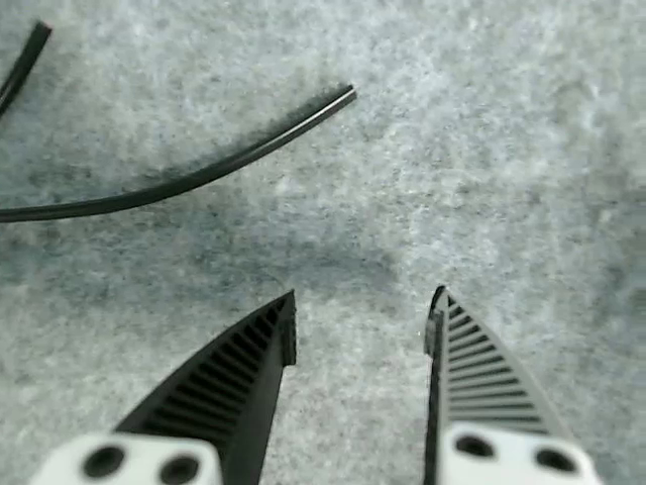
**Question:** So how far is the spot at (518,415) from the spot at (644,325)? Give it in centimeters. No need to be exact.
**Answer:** 9cm

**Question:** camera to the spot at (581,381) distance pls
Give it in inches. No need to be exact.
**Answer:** 6in

